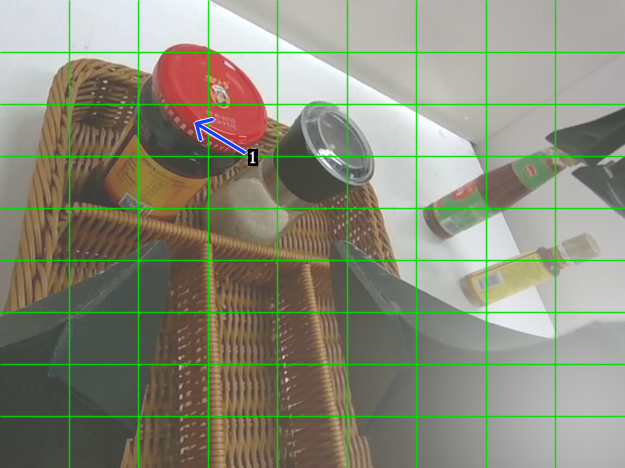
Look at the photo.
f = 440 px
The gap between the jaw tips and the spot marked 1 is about 8.6 cm.
